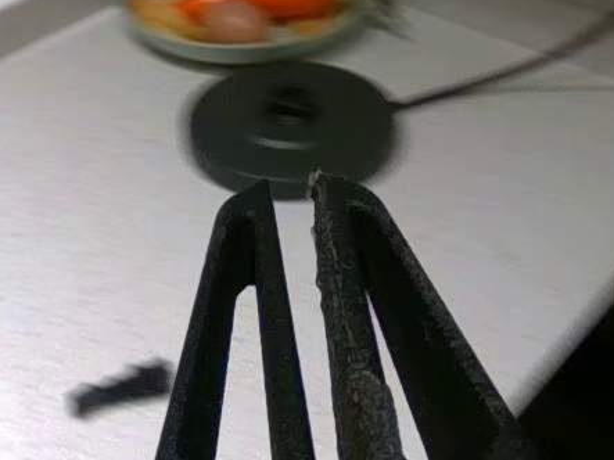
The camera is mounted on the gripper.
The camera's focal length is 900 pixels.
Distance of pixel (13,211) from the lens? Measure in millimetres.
536 mm

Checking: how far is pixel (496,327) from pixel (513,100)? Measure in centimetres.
22.2 cm

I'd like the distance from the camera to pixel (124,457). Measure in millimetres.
405 mm

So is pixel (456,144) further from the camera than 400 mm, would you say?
yes

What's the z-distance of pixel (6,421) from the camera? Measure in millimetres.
418 mm

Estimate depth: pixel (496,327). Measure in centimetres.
47.1 cm

